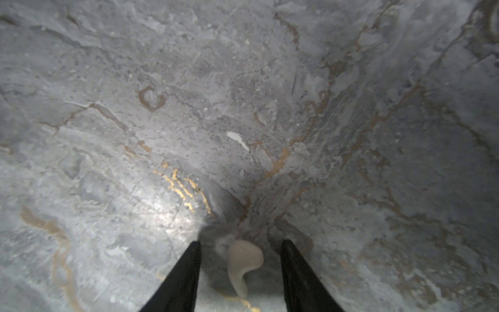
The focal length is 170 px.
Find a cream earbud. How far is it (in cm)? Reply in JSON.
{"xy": [242, 261], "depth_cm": 9.7}
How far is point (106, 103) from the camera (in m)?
0.094
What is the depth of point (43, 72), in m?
0.093
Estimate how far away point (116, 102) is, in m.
0.093
